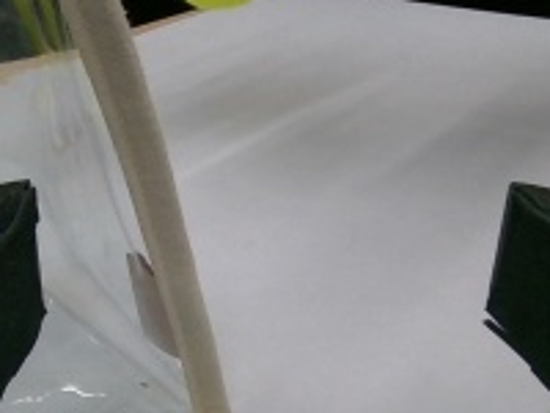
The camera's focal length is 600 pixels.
Of the spot at pixel (303, 133) and the spot at pixel (301, 191), the camera is farther from the spot at pixel (303, 133).
The depth at the spot at pixel (361, 271) is 25.8 centimeters.
Of the spot at pixel (270, 279) and the spot at pixel (138, 103), the one sitting further away is the spot at pixel (270, 279).
The distance from the camera to the spot at pixel (449, 15) comes out to 62.7 centimeters.
The distance from the camera to the spot at pixel (463, 194) is 31.6 centimeters.
